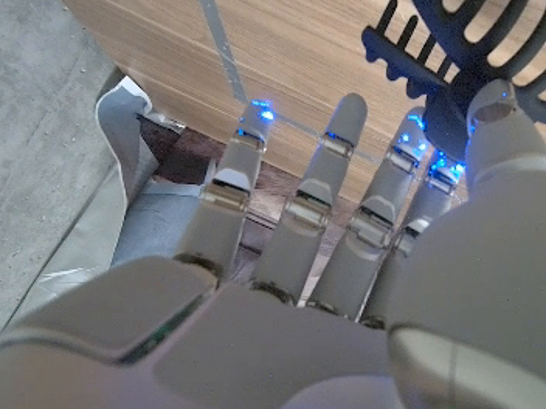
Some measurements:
Need the farther of the surface at x=127, y=180 and the surface at x=62, y=31 from the camera.
(1) the surface at x=127, y=180
(2) the surface at x=62, y=31
(1) the surface at x=127, y=180
between the surface at x=160, y=107 and the surface at x=222, y=33 which is further from camera
(1) the surface at x=160, y=107
(2) the surface at x=222, y=33
(1) the surface at x=160, y=107
What's the camera depth reading for the surface at x=244, y=103?
(1) 1.02 m
(2) 0.51 m
(2) 0.51 m
Checking: how far is the surface at x=65, y=282 from my camera right now?
(1) 0.35 m
(2) 1.22 m
(3) 0.66 m
(4) 2.27 m
(3) 0.66 m
Please report the distance between the lens and the surface at x=180, y=225.
(1) 0.70 m
(2) 0.42 m
(1) 0.70 m
The surface at x=160, y=107 and the surface at x=127, y=180: distance?
(1) 0.09 m
(2) 0.40 m
(3) 0.15 m
(4) 0.24 m
(3) 0.15 m
